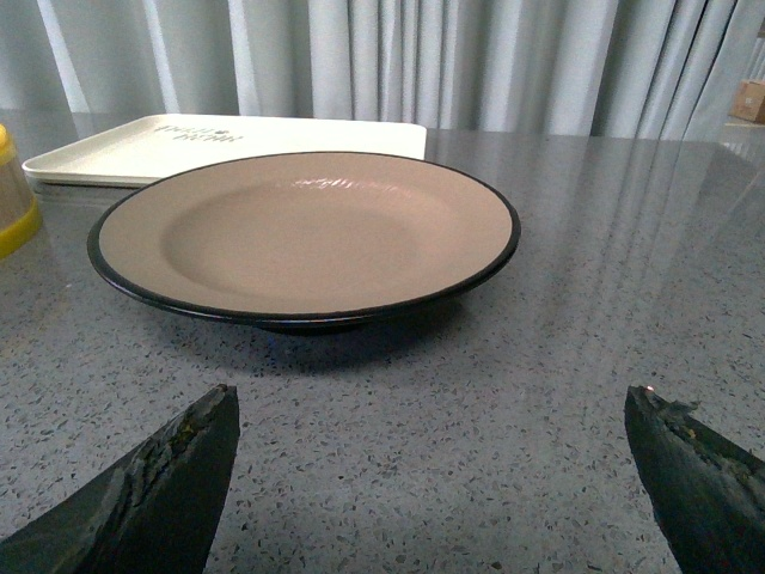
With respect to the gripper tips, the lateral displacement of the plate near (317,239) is 5 centimetres left.
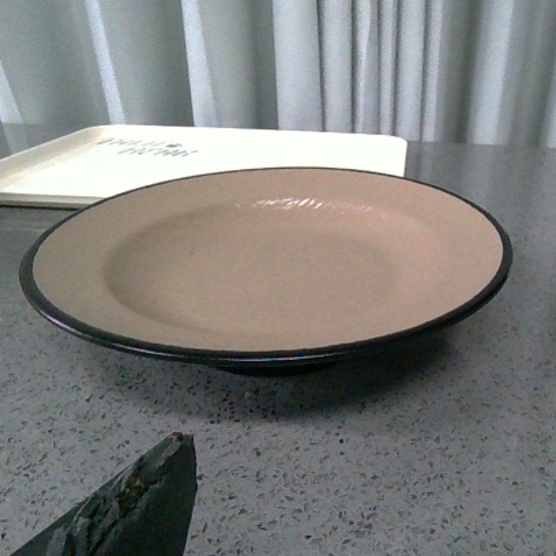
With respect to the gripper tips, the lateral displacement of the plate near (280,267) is 5 centimetres left.
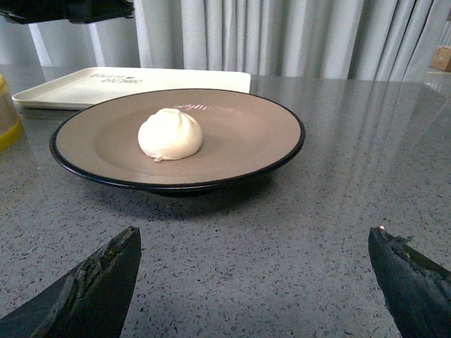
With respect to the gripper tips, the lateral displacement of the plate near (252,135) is 2 centimetres right.
